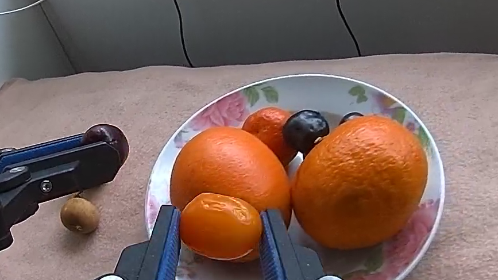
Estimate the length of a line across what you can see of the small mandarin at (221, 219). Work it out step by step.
True size ~ 2.2 cm
Endpoints: (215, 260), (226, 195)
Size in pixels = sqrt((226 - 215)**2 + (260 - 195)**2) = 66 px
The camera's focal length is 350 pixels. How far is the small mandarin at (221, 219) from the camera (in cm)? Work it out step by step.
Depth = focal length * true size / size in pixels = 350 * 2.2 / 66 = 11.7 cm
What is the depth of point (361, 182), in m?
0.138
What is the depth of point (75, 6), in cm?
53.7
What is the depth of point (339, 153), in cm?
15.0
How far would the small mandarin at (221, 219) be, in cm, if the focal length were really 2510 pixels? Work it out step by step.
Depth = focal length * true size / size in pixels = 2510 * 2.2 / 66 = 83.7 cm
